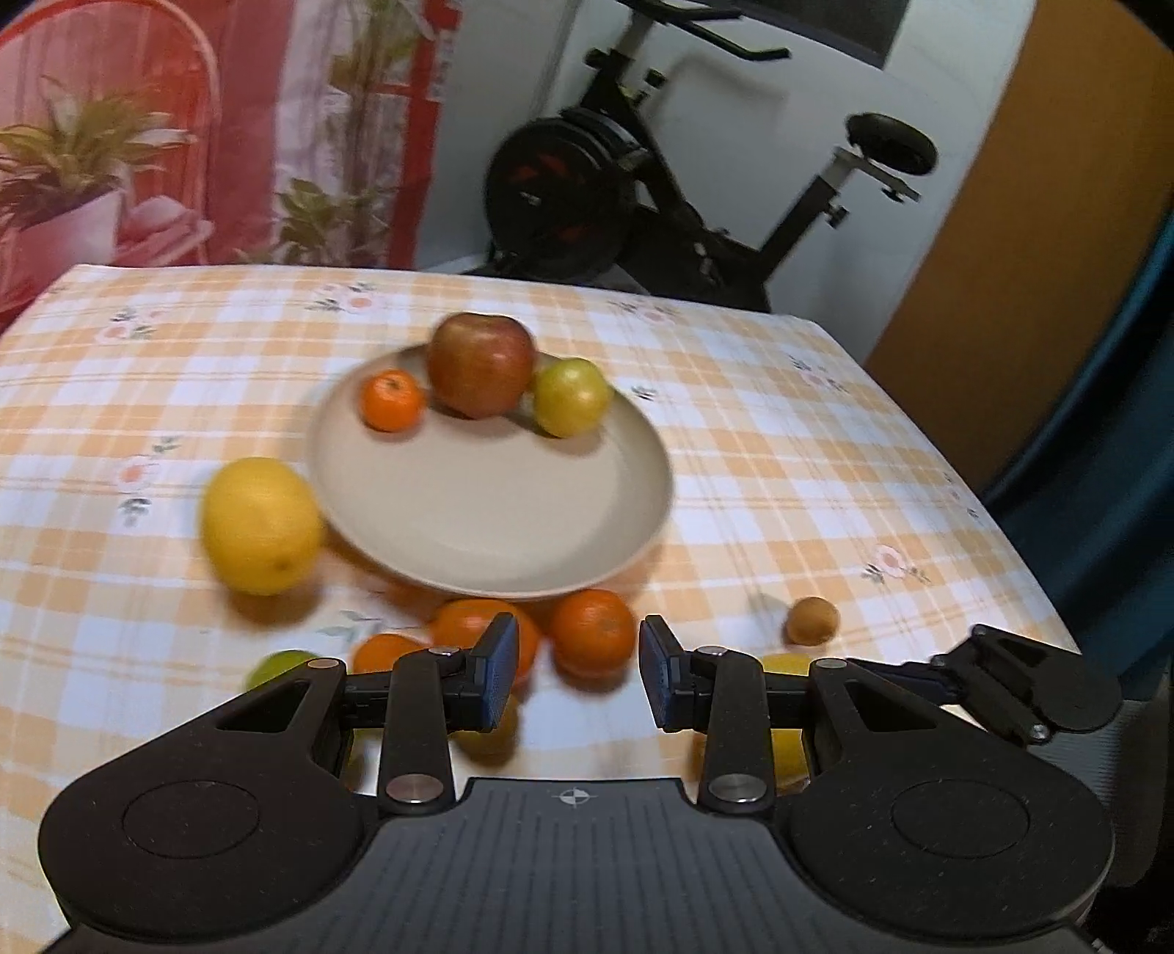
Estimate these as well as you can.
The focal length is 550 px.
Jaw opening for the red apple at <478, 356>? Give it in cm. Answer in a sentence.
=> To fit around the red apple at <478, 356>, the fingers should spread 6.1 cm.
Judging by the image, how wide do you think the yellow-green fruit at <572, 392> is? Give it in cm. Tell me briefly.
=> In reality, the yellow-green fruit at <572, 392> is 4.6 cm wide.
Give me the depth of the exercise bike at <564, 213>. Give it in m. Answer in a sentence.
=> The exercise bike at <564, 213> has a depth from the camera of 1.269 m.
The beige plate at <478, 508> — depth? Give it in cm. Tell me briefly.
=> The beige plate at <478, 508> sits 27.9 cm from the camera.
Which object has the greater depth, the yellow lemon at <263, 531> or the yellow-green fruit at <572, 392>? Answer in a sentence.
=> Between the yellow lemon at <263, 531> and the yellow-green fruit at <572, 392>, the more distant from the lens is the yellow-green fruit.
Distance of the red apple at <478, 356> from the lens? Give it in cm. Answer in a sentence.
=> Relative to the camera, the red apple at <478, 356> sits at a depth of 29.0 cm.
